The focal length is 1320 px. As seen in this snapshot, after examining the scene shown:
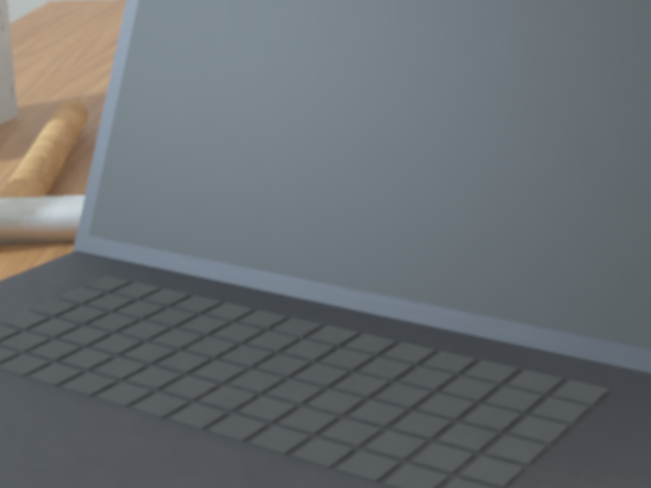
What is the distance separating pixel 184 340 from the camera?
1.897ft

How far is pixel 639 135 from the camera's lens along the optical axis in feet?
1.817

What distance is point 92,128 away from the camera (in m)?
1.041

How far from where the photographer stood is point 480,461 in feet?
1.535

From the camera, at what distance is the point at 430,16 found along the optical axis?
0.612 meters

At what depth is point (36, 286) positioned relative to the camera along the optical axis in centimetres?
65.2

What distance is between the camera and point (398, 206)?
60.8cm

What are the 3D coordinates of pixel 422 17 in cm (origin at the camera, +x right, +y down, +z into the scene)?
(4.5, -10.5, 61.4)

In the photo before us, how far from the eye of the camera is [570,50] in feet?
1.885

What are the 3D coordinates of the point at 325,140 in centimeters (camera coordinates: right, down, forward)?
(0.0, -5.0, 63.3)

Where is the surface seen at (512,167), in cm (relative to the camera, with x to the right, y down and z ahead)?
(8.1, -3.3, 58.1)

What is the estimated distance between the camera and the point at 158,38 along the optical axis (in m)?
0.696
